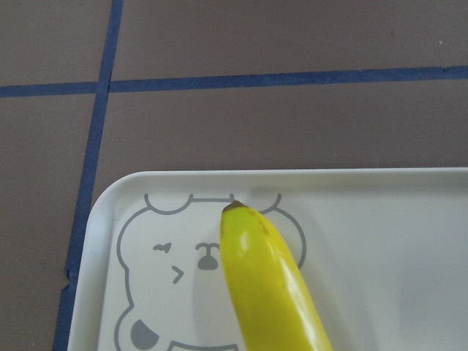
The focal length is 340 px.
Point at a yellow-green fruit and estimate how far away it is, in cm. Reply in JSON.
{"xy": [278, 319], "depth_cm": 15.3}
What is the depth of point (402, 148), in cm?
20.8
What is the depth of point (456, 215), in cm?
19.0
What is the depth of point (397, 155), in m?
0.207
